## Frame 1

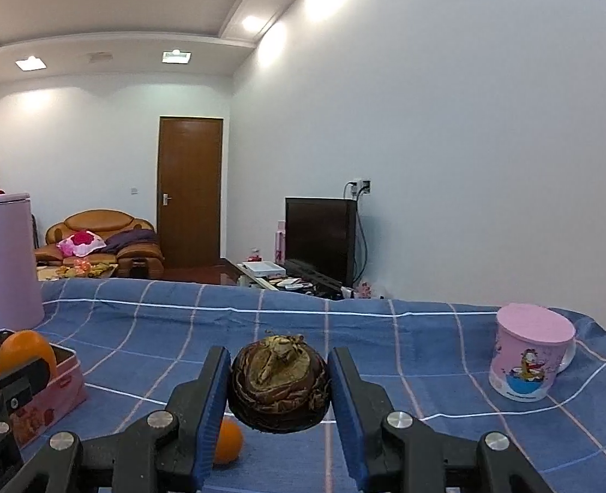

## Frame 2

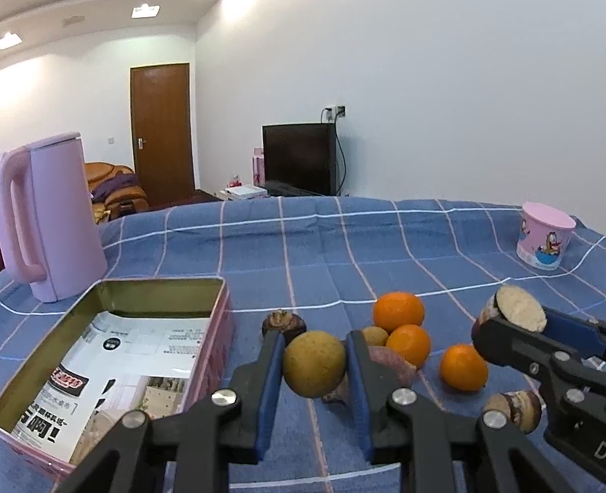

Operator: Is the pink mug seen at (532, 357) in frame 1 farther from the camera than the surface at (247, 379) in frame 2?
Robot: yes
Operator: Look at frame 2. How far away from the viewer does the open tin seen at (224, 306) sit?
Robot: 0.24 metres
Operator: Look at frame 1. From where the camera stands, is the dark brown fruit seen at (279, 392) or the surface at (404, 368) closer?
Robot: the dark brown fruit seen at (279, 392)
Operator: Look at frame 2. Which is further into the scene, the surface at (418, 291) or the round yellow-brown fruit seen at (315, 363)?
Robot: the surface at (418, 291)
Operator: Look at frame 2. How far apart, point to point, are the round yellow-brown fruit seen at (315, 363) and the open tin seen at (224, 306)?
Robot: 0.15 metres
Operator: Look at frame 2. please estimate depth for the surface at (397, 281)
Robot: 0.35 metres
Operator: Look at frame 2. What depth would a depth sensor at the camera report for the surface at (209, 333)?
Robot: 0.20 metres
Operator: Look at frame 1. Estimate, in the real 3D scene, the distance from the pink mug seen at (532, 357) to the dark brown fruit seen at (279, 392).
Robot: 0.31 metres
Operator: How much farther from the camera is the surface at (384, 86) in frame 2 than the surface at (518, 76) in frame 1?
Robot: 0.48 metres
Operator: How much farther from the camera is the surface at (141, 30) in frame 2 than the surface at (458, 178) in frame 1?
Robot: 1.78 metres
